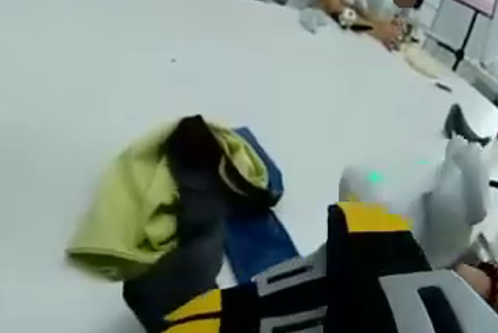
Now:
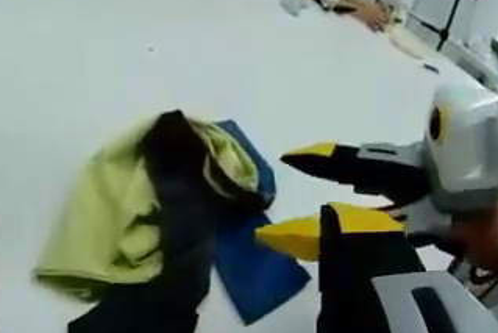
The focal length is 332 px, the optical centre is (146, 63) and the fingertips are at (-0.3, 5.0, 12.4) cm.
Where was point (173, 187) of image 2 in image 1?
[192, 182]
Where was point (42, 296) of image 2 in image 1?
[72, 274]
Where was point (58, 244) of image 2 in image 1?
[90, 227]
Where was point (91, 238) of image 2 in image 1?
[119, 223]
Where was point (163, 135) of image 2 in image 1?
[184, 137]
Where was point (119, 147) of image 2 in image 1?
[144, 147]
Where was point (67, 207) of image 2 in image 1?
[97, 196]
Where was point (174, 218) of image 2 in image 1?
[191, 209]
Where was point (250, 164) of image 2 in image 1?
[261, 166]
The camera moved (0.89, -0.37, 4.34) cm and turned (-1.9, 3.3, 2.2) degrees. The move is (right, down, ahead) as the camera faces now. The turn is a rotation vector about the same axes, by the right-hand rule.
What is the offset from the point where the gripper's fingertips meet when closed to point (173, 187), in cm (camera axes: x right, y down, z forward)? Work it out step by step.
In image 1: (192, 182)
Lens distortion: small
Without the rotation = (192, 182) rotated by (1.9, -3.3, -2.2) degrees = (176, 168)
Parallax in y = 168 − 187 = -19 px
Pixels from centre = 168 − 63 = 105 px
Depth = (focal length × move down − pixels from centre × move ahead) ÷ parallax = (332 × (-0.37) − 105 × 4.34) ÷ (-19) = (-122.84 − 455.7) ÷ (-19) = -578.54 ÷ (-19) = 30.4 cm
Right of the camera ≈ 2.6 cm
Down from the camera ≈ 12.0 cm
Offset = (right, down, depth) − fingertips = (2.6, 12.0, 30.4) − (-0.3, 5.0, 12.4) = (2.9, 7.0, 18.0) cm
Is that point where the fingertips would close? no
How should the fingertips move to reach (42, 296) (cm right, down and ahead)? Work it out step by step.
In image 1: (72, 274)
Lens distortion: too large to triangulate
Depth ≈ 21.0 cm
Right of the camera ≈ -8.4 cm
Down from the camera ≈ 18.8 cm
Offset = (right, down, depth) − fingertips = (-8.4, 18.8, 21.0) − (-0.3, 5.0, 12.4) = (-8.1, 13.8, 8.6) cm
Is that point where the fingertips would close? no
